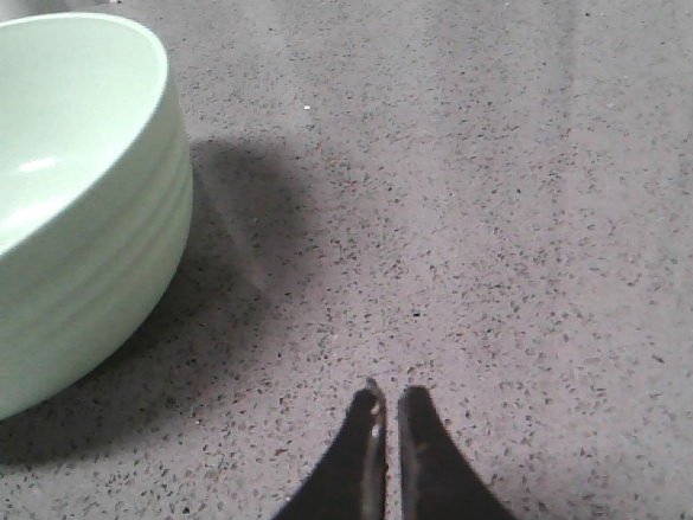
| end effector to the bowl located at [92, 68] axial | 19 centimetres |
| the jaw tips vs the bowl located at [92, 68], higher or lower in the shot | lower |
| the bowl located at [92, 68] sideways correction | 13 centimetres left |
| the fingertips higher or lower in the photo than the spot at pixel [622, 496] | higher |
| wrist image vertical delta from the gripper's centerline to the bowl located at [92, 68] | 6 centimetres up |
